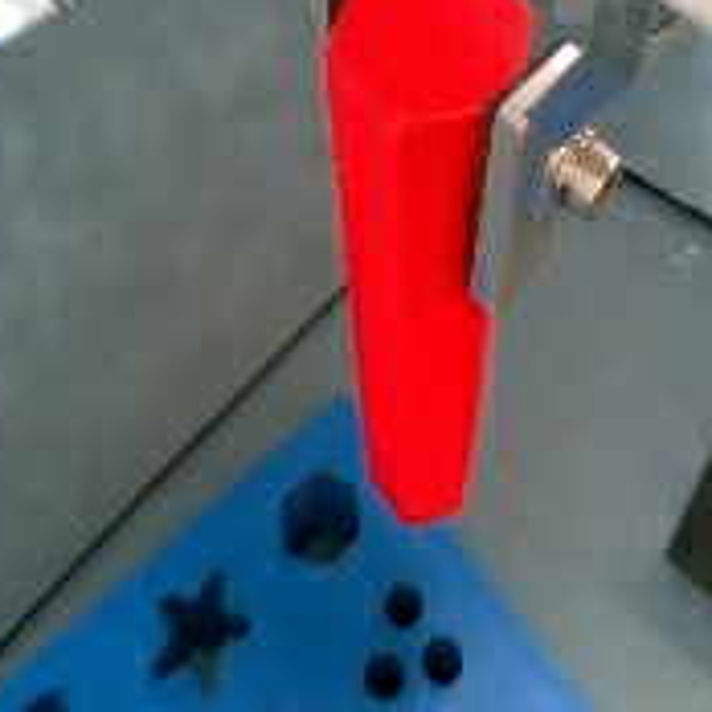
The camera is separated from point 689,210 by 50.4 cm.
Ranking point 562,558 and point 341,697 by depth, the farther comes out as point 562,558.
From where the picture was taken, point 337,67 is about 12.4 cm away.
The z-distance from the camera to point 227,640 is 32.1 cm.
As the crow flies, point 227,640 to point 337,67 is 25.2 cm.
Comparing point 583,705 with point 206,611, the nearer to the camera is point 583,705.
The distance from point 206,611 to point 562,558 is 19.7 cm.
